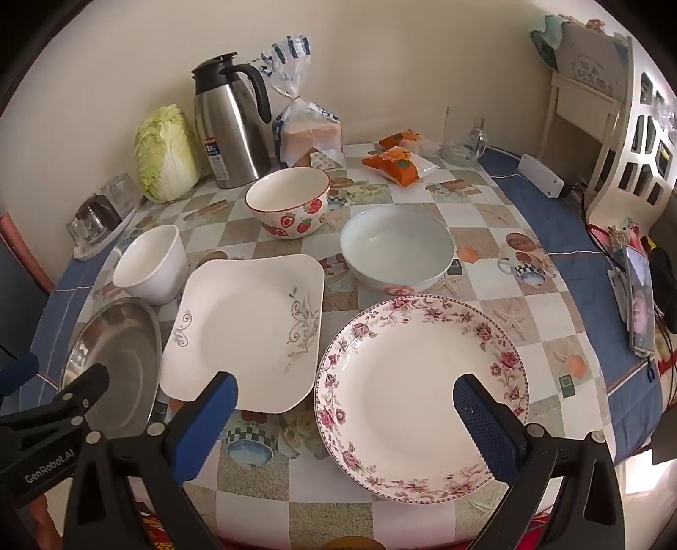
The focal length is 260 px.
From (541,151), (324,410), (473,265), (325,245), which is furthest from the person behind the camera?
(541,151)

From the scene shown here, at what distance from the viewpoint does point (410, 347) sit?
23.0cm

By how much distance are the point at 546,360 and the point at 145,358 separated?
461 millimetres

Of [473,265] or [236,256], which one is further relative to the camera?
[236,256]

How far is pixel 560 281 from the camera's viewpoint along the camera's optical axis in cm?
26.3

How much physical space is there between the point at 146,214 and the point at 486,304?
675 mm

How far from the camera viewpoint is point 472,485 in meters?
0.138

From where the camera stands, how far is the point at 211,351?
242 mm

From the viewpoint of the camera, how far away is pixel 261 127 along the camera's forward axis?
0.418 meters

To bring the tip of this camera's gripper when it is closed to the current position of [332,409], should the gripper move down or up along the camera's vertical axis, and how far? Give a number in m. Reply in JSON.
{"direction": "down", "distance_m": 0.052}

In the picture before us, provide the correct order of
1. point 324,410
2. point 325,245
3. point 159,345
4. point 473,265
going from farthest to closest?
1. point 325,245
2. point 473,265
3. point 159,345
4. point 324,410

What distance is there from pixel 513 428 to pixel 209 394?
105mm

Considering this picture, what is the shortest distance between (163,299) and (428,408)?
33.5cm

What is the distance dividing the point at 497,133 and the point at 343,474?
2.483 ft

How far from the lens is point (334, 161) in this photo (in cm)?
43.7

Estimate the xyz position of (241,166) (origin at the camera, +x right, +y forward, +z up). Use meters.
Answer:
(-0.196, 0.428, 0.255)

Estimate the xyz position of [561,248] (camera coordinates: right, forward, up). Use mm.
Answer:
(345, 297, 78)

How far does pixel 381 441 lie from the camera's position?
7.30 inches

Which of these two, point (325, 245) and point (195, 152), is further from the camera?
point (195, 152)

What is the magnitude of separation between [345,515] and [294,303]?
0.681 feet

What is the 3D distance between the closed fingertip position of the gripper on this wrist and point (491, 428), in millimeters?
78

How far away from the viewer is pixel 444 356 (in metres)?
0.223

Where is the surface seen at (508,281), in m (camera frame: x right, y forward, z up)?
(0.202, 0.272, 0.020)

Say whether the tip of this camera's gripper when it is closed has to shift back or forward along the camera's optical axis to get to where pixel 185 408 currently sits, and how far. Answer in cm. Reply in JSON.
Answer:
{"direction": "back", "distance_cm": 5.7}

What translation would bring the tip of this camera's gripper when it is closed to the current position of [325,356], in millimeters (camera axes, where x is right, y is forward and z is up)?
(-16, 77, -11)

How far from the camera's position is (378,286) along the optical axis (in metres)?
0.228

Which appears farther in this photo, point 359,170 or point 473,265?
point 359,170
